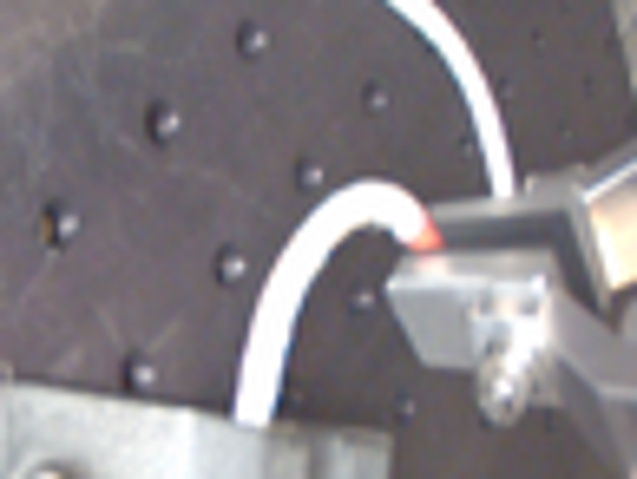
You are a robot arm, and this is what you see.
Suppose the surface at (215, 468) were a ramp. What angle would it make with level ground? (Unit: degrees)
87
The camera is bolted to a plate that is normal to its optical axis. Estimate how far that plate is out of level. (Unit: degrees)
40
